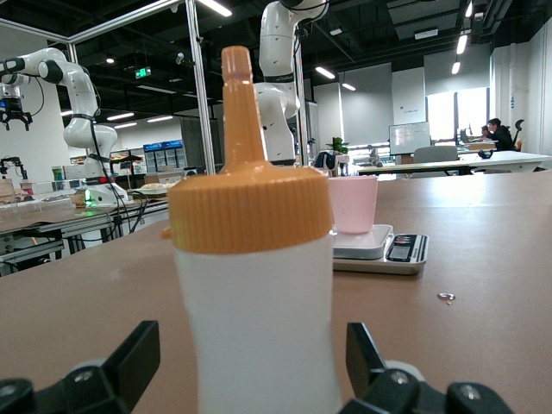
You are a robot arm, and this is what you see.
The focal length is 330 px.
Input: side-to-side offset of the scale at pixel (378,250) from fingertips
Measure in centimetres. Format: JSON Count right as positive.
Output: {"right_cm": 14.4}
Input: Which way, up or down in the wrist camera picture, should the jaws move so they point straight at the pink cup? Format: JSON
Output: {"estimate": "up"}
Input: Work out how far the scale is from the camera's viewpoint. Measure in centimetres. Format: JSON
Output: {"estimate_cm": 43.5}
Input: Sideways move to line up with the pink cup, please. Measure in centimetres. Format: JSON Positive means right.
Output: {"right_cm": 12.4}
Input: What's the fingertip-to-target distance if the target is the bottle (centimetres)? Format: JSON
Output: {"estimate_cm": 9.5}
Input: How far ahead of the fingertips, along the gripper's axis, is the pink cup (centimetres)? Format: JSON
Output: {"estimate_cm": 32.7}
